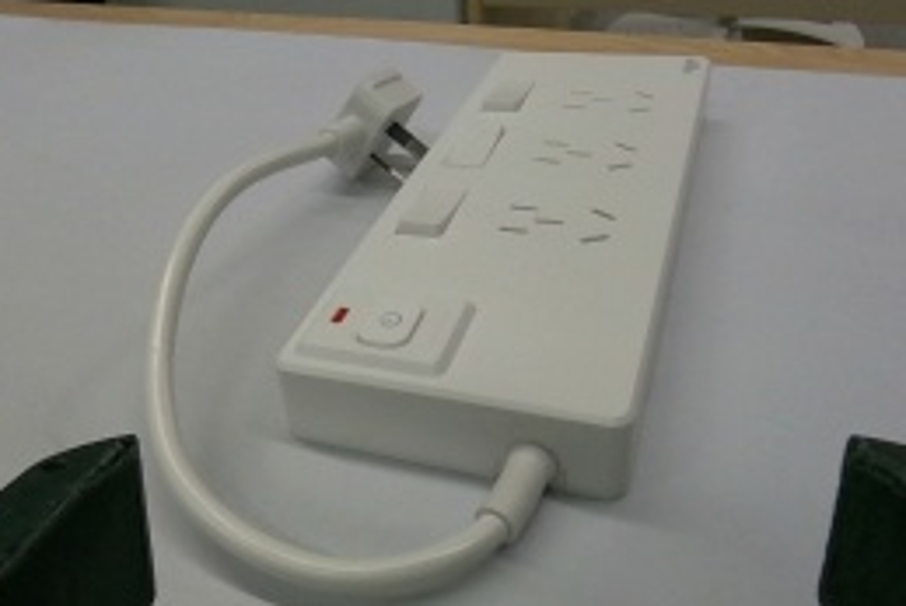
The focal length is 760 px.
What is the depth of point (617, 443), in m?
0.16
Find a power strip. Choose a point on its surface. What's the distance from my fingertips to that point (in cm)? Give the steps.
Where the fingertips would meet: at (475, 460), depth ≈ 11.2 cm
Power strip: at (470, 348), depth ≈ 18.0 cm
Ahead = object depth - fingertip depth = 18.0 - 11.2 = 6.8 cm
Right of the fingertips ≈ 0.4 cm
Down from the fingertips ≈ -2.2 cm
Straight-line distance = √(ahead² + right² + down²) = √(6.8² + 0.4² + (-2.2)²) = 7.2 cm
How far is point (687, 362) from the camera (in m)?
0.21
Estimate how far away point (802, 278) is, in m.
0.23
